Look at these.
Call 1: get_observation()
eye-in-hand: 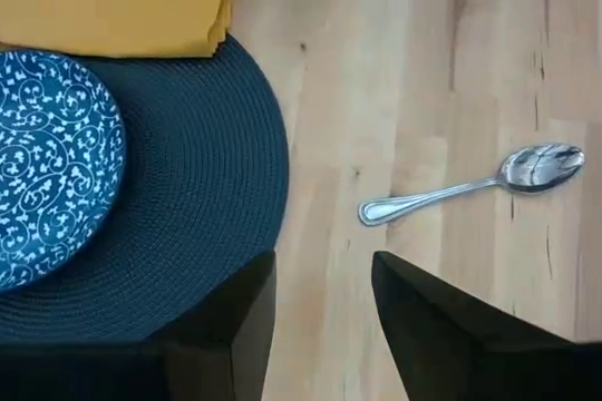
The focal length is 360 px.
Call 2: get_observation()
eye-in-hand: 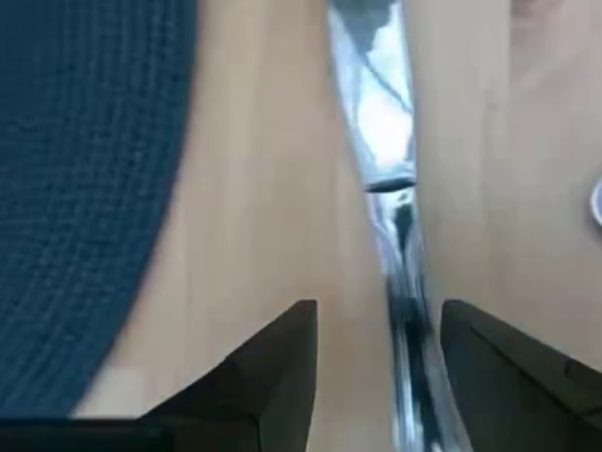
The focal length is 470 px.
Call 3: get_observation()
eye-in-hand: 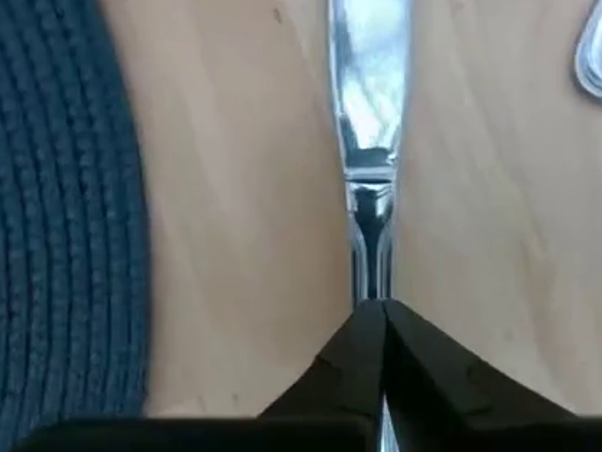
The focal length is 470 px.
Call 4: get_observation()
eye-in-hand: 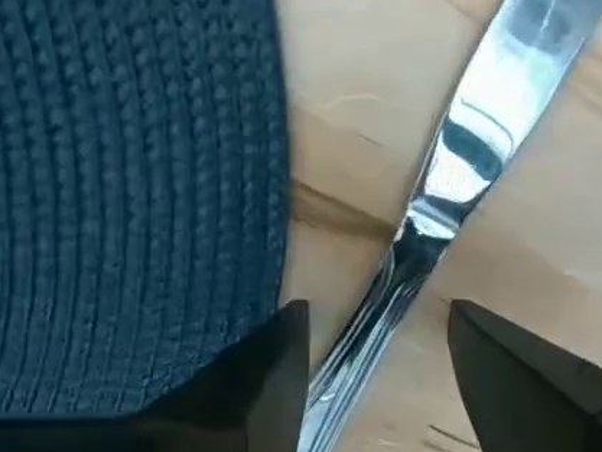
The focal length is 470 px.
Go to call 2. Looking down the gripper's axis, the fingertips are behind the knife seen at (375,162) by 2.3 cm.
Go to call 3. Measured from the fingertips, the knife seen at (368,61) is 6.1 cm away.
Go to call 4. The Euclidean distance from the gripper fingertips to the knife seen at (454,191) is 3.3 cm.
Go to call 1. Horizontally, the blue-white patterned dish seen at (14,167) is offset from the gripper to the left.
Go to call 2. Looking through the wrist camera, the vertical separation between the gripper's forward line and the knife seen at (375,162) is 3.2 cm up.
